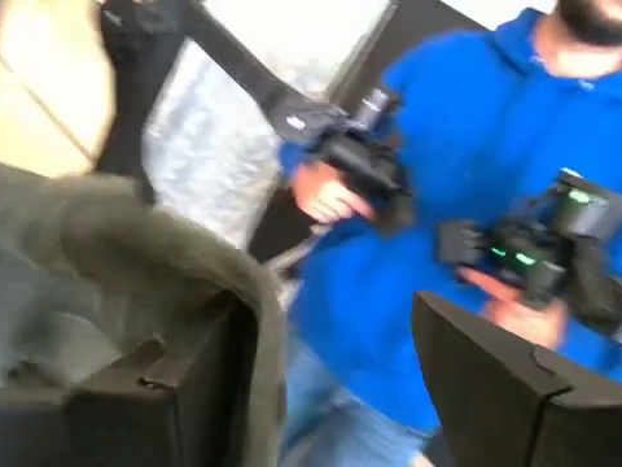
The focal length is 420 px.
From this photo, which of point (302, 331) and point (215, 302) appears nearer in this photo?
point (215, 302)

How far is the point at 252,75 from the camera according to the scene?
585 millimetres

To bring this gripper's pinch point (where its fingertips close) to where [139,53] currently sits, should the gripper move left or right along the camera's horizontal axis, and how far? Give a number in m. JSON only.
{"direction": "left", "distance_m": 0.279}

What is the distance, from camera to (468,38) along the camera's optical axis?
2.288 ft

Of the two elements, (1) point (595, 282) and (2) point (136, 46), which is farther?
(2) point (136, 46)

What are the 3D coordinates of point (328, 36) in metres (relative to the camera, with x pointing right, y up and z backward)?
(0.090, 1.015, -2.176)

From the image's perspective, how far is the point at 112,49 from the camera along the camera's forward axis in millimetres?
656

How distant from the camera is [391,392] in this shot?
731mm

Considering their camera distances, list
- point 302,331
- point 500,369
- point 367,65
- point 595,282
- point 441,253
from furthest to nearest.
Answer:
1. point 367,65
2. point 302,331
3. point 441,253
4. point 595,282
5. point 500,369

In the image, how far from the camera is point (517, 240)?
1.688 ft

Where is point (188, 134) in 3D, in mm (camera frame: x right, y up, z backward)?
(-721, 583, -2458)

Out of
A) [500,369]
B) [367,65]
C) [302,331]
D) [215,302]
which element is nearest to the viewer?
[500,369]

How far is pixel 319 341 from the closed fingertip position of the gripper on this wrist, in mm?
693

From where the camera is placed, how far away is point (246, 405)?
90mm

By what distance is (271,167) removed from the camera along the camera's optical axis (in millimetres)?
2323

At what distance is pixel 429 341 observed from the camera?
0.096m

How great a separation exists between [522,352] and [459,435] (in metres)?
0.024

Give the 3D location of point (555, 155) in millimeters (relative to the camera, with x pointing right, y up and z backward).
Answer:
(358, 115, -620)

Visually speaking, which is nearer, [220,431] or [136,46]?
[220,431]

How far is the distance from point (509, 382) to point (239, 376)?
5.4 centimetres

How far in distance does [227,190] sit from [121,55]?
1.803 meters

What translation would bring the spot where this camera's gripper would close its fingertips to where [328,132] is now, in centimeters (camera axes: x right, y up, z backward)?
(1.7, 16.1, -48.3)

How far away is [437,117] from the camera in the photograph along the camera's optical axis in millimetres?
676

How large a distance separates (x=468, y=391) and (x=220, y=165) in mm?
2466

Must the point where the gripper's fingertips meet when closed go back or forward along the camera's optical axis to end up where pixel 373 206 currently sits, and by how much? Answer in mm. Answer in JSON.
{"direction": "forward", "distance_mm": 526}

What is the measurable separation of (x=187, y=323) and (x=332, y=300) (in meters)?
0.679

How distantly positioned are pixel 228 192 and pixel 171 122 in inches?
20.87
